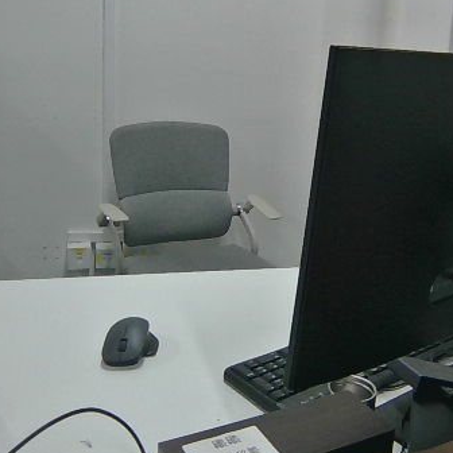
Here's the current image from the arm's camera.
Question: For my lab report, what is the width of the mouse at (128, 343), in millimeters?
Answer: 71

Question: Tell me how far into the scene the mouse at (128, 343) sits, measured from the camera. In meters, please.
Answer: 0.861

